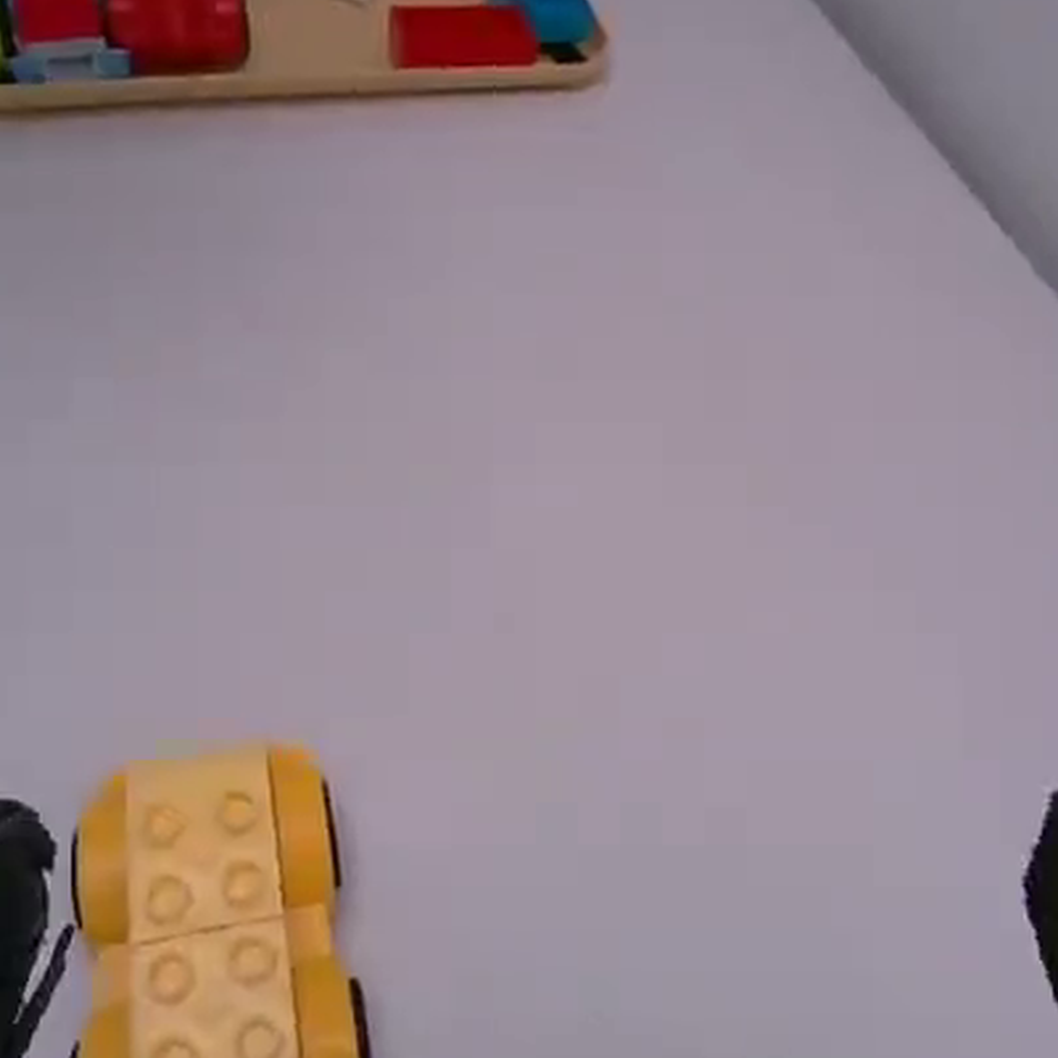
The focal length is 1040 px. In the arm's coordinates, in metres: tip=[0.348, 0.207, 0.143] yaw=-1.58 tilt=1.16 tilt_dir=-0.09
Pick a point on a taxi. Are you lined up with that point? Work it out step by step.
Taxi: pixel (204, 887)
Going straight down, the gripper lands: below the picture
Gap right in the picture ≈ -0.051 m
Gap up in the picture ≈ 0.042 m
Picture right, in the arm's axes = (cos(yaw), sin(yaw)) = (cos(-1.58), sin(-1.58)) = (-0.009, -1.000)
Picture up, in the arm's axes = (-sin(yaw), cos(yaw)) = (1.000, -0.009)
Move = gap right * picture right + gap up * picture up = -0.051 * (-0.009, -1.000) + 0.042 * (1.000, -0.009) = (0.042, 0.051) m
New position = tip + move = (0.348, 0.207) + (0.042, 0.051) = (0.390, 0.258) m
Length of the move = sqrt(0.042^2 + 0.051^2) = 0.066 m
Lined up (within 0.02 m)? 0.066 >= 0.02, so no
